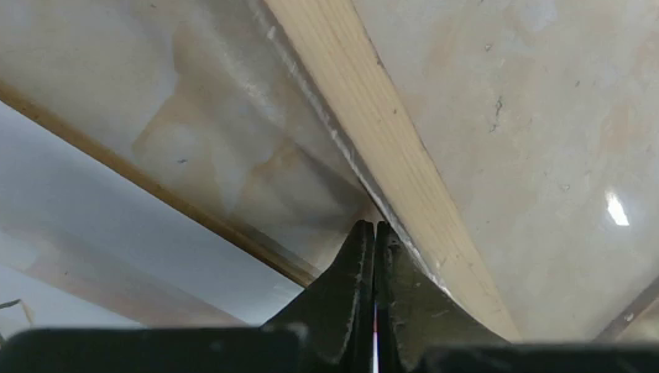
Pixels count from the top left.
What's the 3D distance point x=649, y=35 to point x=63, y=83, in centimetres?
17.9cm
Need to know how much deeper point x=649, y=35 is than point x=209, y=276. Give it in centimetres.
4.0cm
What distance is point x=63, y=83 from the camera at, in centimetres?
10.4cm
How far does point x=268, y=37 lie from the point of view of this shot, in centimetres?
11.3cm
